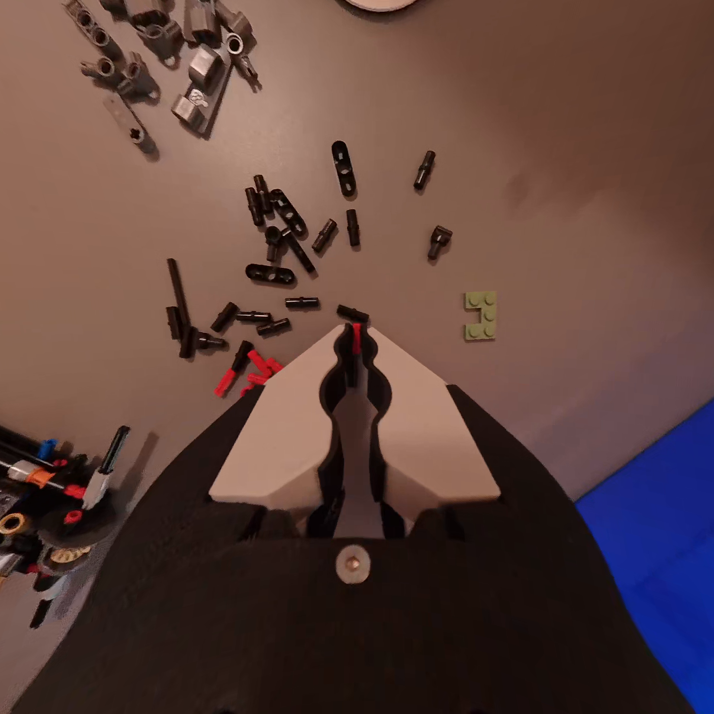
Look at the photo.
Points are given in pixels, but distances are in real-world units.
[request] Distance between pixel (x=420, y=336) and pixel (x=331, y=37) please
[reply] About 143 mm.
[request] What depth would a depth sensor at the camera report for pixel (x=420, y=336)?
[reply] 157 mm from the camera.
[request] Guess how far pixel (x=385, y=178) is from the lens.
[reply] Roughly 146 mm.
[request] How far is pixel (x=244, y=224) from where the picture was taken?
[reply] 146 mm, roughly.
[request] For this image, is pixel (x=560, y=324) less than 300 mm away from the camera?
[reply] Yes.
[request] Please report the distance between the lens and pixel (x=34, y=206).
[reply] Looks like 140 mm.
